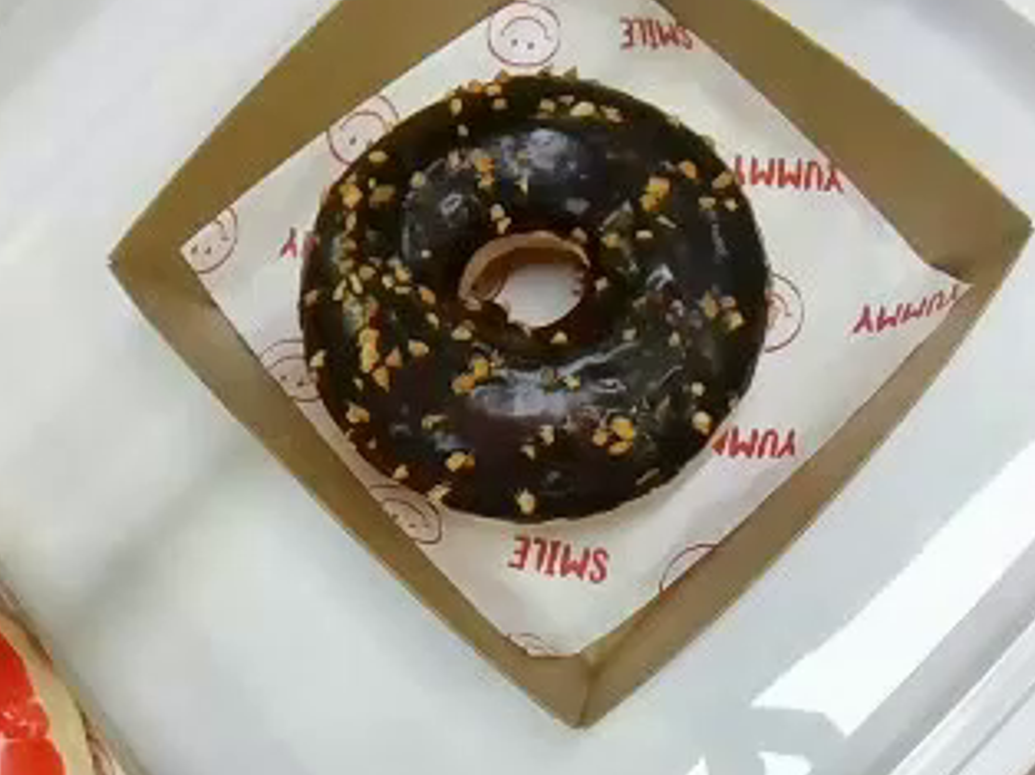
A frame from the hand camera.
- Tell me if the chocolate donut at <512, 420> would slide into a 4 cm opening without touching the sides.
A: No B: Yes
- A: No
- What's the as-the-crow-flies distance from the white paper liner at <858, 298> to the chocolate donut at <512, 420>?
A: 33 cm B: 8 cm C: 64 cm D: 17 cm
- B: 8 cm
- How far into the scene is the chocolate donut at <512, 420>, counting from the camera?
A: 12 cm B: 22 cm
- B: 22 cm
